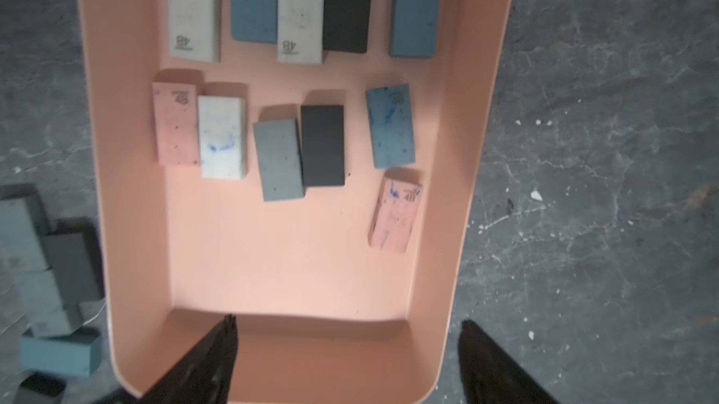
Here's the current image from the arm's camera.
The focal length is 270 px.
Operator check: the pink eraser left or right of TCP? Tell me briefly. That's right.
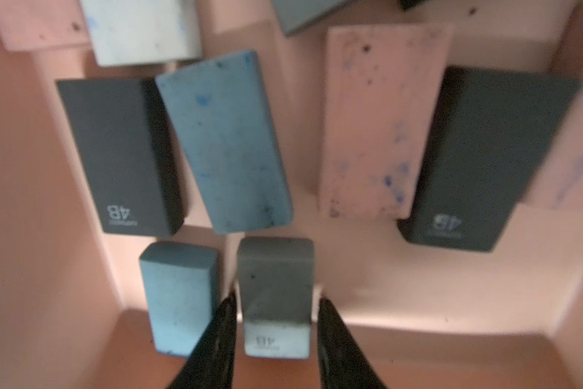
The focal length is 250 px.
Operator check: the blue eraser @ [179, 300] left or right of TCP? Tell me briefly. That's left.
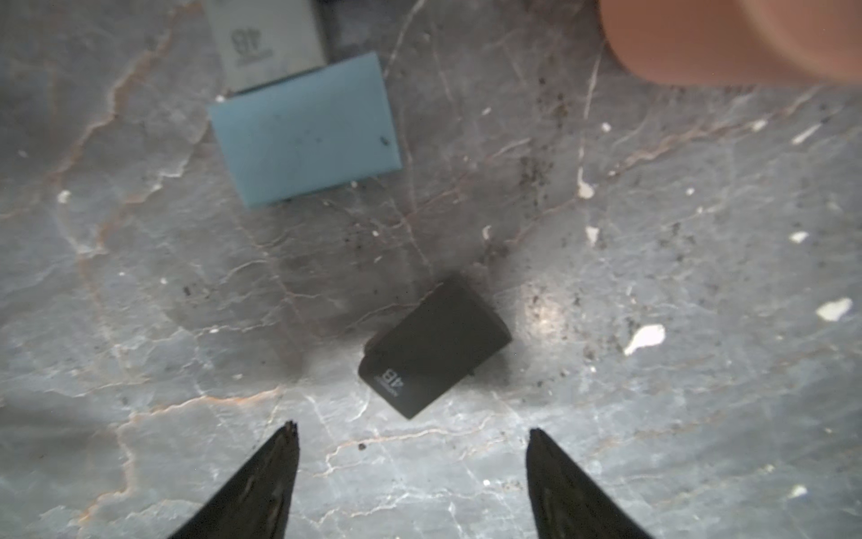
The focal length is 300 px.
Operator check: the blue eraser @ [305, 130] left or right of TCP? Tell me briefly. That's left.
